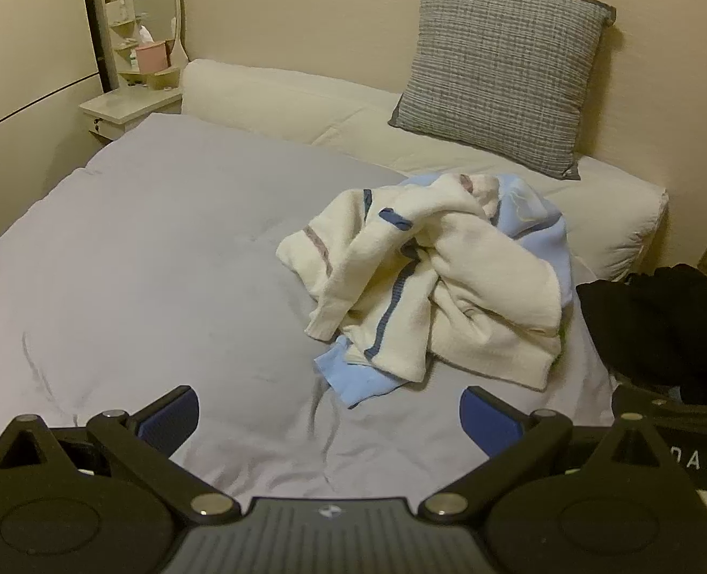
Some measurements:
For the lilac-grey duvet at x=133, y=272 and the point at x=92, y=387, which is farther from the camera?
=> The more distant is the lilac-grey duvet at x=133, y=272.
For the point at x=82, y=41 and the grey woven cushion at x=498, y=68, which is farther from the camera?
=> The more distant is the point at x=82, y=41.
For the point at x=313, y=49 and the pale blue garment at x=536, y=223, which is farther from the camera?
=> The more distant is the point at x=313, y=49.
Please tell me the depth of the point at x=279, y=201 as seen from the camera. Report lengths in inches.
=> It's 30in away.
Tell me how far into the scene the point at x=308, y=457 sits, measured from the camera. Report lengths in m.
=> It's about 0.48m away.
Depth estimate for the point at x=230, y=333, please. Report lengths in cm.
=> It's roughly 56cm from the lens.
